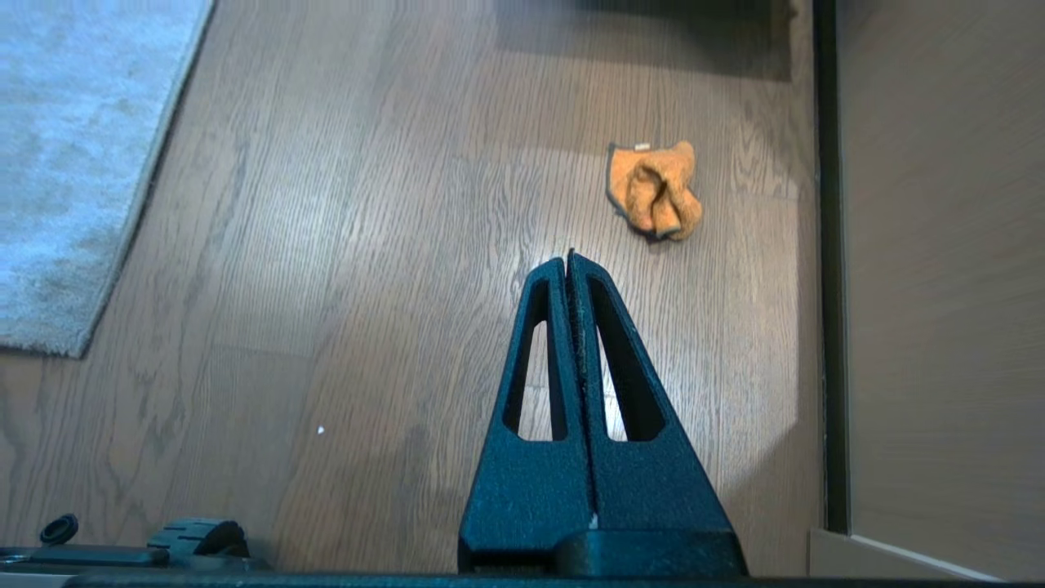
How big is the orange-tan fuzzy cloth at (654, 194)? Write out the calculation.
True size ≈ 11.0 cm
Opposite edges: (652, 150), (656, 236)
Size in the image = sqrt((656 - 652)^2 + (236 - 150)^2) = 86 px
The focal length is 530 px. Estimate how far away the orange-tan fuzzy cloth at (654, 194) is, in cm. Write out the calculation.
Distance = focal length * true size / size in the image = 530 * 11.0 / 86 = 67.8 cm
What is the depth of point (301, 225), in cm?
70.0
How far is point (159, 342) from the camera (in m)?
0.66
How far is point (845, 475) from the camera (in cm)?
57.0
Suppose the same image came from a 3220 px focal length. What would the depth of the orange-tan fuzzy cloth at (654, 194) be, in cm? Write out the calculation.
Distance = focal length * true size / size in the image = 3220 * 11.0 / 86 = 411.9 cm
